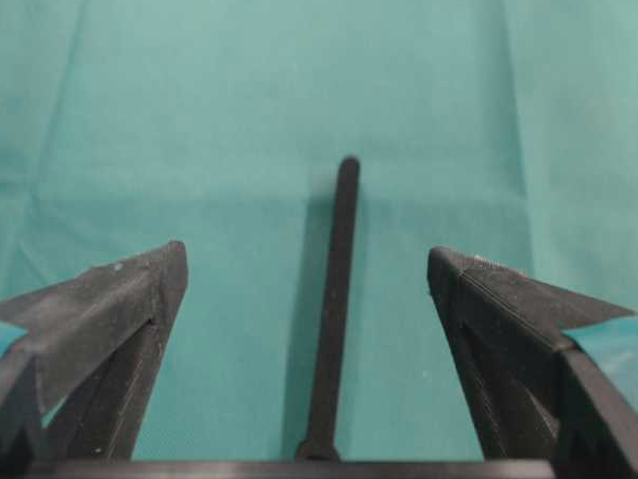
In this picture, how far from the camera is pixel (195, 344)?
About 296 millimetres.

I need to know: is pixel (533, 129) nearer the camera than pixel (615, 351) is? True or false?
False.

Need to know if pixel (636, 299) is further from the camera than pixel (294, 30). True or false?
False.

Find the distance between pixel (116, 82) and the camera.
About 350 millimetres.

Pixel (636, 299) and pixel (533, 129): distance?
About 97 millimetres.

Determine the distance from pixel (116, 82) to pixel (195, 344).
About 148 millimetres.

